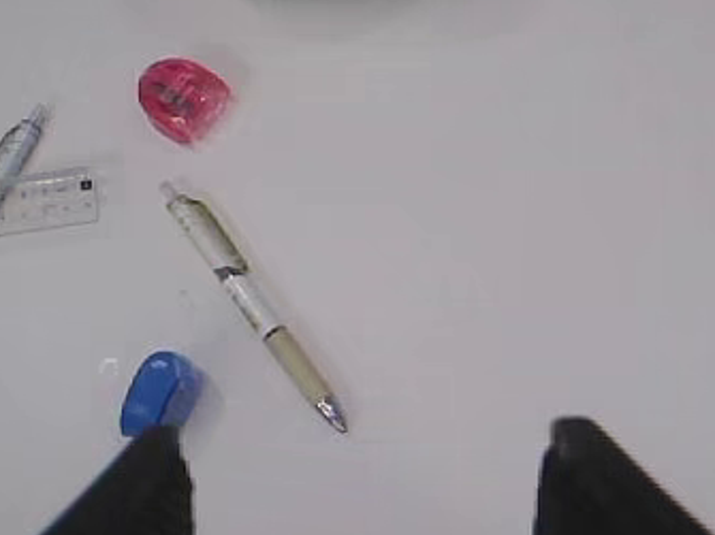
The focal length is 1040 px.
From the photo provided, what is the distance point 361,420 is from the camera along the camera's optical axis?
1.515 ft

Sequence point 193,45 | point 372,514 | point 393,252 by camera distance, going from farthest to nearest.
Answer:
point 193,45
point 393,252
point 372,514

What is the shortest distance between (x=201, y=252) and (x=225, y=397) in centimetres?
6.9

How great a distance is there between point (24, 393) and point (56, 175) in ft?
0.347

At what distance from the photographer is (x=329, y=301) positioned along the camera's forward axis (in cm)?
48.2

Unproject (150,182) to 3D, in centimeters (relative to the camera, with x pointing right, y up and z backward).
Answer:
(-10.1, 4.2, -51.0)

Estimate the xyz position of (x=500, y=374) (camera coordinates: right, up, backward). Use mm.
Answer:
(63, -47, -463)

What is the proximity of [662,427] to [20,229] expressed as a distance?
0.310m

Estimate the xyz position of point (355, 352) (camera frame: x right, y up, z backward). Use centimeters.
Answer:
(-0.1, -3.8, -47.3)

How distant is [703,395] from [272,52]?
0.265 metres

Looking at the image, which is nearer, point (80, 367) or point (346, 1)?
point (80, 367)

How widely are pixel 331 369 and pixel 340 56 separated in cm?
16.2

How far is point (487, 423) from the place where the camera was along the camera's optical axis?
45.6cm

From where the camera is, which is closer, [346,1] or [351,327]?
[351,327]

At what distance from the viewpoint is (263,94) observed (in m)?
0.522

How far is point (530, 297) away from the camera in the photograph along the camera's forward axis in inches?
18.65

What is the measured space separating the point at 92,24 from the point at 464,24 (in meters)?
0.193

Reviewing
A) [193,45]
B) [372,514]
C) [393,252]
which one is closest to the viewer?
[372,514]

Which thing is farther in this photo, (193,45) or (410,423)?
(193,45)

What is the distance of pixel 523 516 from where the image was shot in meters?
0.442

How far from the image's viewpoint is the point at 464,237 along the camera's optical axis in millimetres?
487

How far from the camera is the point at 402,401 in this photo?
0.463m

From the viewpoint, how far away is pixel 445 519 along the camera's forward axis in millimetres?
445
